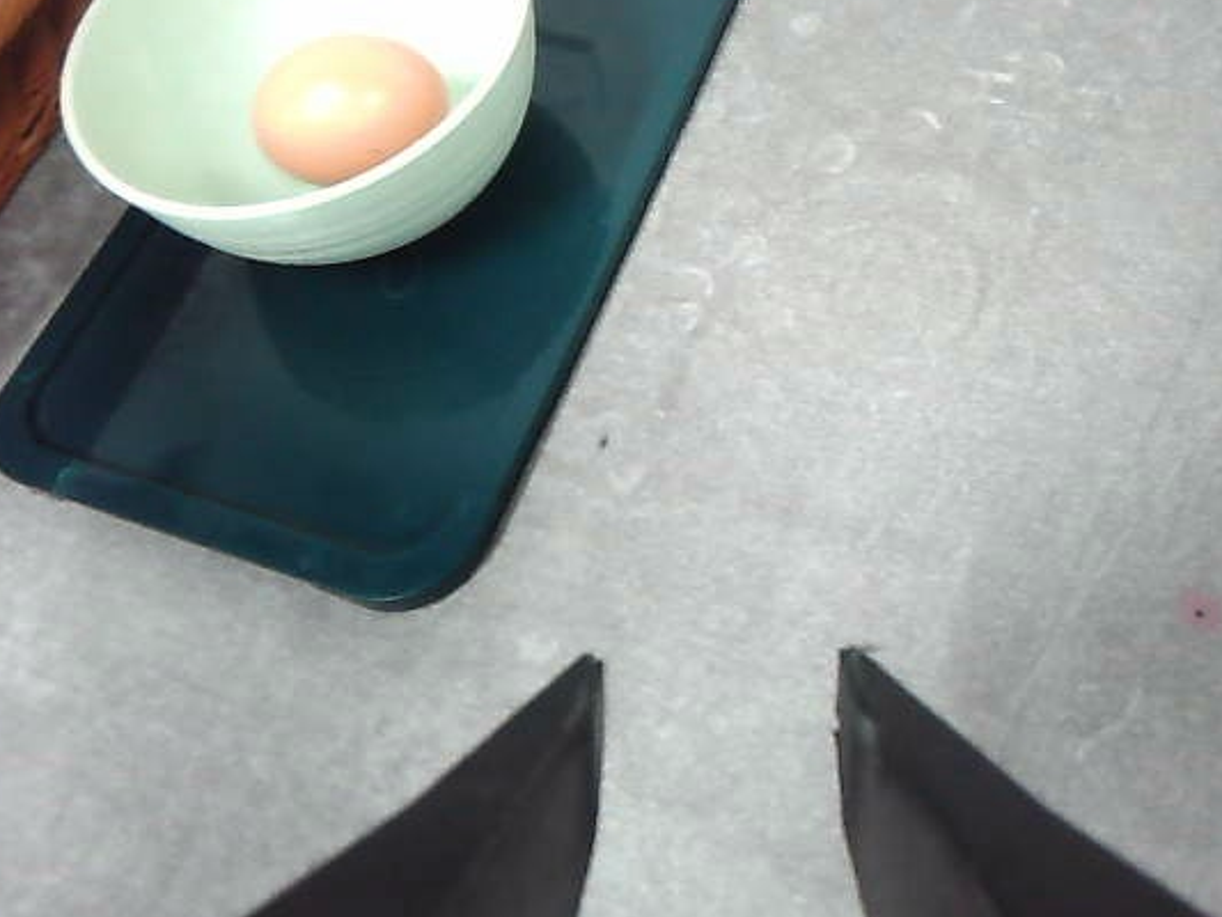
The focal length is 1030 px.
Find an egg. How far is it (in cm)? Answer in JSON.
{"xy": [342, 102], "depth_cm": 28.9}
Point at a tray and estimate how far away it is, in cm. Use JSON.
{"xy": [333, 422], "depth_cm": 29.6}
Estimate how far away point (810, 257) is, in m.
0.31
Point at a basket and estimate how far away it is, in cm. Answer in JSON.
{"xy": [26, 5], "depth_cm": 31.0}
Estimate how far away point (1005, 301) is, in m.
0.29
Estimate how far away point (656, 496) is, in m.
0.28
